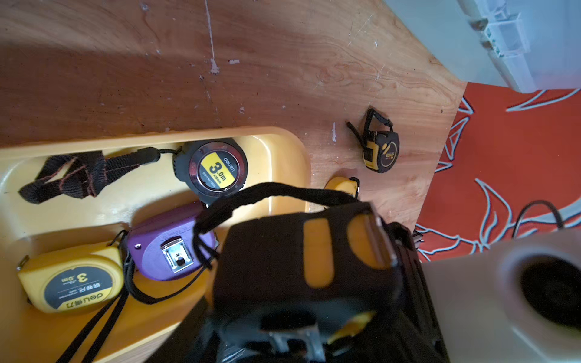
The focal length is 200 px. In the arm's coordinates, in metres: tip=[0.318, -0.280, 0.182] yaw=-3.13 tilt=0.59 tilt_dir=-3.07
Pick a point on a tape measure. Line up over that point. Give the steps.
Tape measure: at (210, 163)
Spot straight below the gripper: (216, 184)
Error right in the picture ≈ -0.002 m
Error up in the picture ≈ 0.020 m
Picture right, in the arm's axes = (cos(yaw), sin(yaw)) = (cos(-3.13), sin(-3.13)) = (-1.000, -0.012)
Picture up, in the arm's axes = (-sin(yaw), cos(yaw)) = (0.012, -1.000)
Move = error right · picture right + error up · picture up = -0.002 · (-1.000, -0.012) + 0.020 · (0.012, -1.000) = (0.002, -0.020) m
Target = tip + move = (0.318, -0.280) + (0.002, -0.020) = (0.320, -0.300) m
Distance to move = √(0.002² + (-0.020)²) = 0.02010 m
Lined up to begin with (within 0.02 m)? 0.02010 ≥ 0.02, so no
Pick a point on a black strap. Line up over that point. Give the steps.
Black strap: at (93, 171)
Spot straight below the gripper: (216, 184)
Error right in the picture ≈ -0.080 m
Error up in the picture ≈ 0.028 m
Picture right, in the arm's axes = (cos(yaw), sin(yaw)) = (cos(-3.13), sin(-3.13)) = (-1.000, -0.012)
Picture up, in the arm's axes = (-sin(yaw), cos(yaw)) = (0.012, -1.000)
Move = error right · picture right + error up · picture up = -0.080 · (-1.000, -0.012) + 0.028 · (0.012, -1.000) = (0.080, -0.027) m
Target = tip + move = (0.318, -0.280) + (0.080, -0.027) = (0.398, -0.307) m
Distance to move = √(0.080² + (-0.027)²) = 0.084 m
Lined up to begin with (within 0.02 m)? 0.084 ≥ 0.02, so no
